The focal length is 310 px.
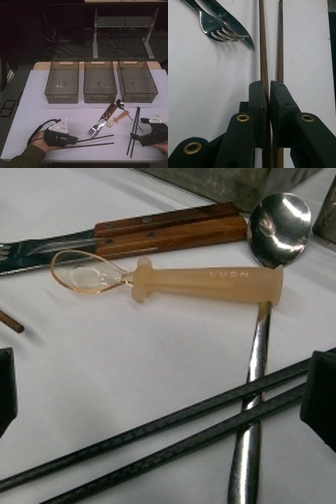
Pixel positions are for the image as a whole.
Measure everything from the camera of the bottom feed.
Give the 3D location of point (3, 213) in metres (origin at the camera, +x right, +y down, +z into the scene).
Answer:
(-0.140, -0.105, 0.242)

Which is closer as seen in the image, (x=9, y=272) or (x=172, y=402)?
(x=172, y=402)

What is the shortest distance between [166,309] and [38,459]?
9.8 cm

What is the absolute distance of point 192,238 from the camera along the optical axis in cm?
19.7

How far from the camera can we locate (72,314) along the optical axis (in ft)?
0.560

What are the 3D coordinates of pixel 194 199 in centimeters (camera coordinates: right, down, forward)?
(1.9, -10.4, 23.5)

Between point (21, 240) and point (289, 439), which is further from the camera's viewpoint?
point (21, 240)

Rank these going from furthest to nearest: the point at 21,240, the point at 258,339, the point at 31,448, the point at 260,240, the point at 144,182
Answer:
the point at 144,182
the point at 21,240
the point at 260,240
the point at 258,339
the point at 31,448

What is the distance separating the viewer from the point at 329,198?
0.599ft

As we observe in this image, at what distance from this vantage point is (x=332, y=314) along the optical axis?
168mm

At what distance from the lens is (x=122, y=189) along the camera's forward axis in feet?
0.823

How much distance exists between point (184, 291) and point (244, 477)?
96mm

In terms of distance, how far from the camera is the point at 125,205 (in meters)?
0.237

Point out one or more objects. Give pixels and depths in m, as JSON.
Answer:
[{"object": "translucent plastic spoon", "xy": [209, 282], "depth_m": 0.165}, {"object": "metal spoon", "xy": [279, 221], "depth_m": 0.188}]

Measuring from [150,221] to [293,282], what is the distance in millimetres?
97

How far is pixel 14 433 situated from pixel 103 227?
143 mm

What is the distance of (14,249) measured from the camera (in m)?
0.204

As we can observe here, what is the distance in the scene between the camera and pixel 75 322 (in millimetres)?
167
